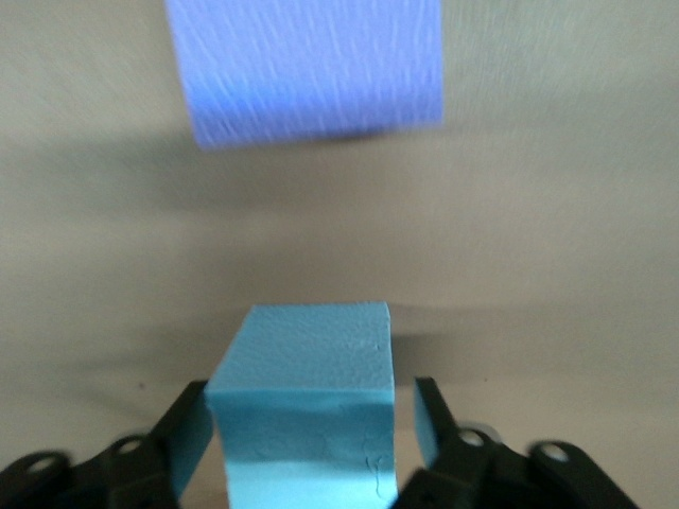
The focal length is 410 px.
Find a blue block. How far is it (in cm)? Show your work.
Position in the image: (300, 389)
Edge pixels: (211, 409), (393, 405)
Apparent span = sqrt((393 - 211)^2 + (409 - 405)^2) = 182 px
True span: about 5.2 cm
Depth = focal length * true span / apparent span = 410 * 5.2 / 182 = 11.7 cm
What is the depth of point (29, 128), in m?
0.154
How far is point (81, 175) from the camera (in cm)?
15.9
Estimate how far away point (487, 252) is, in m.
0.160
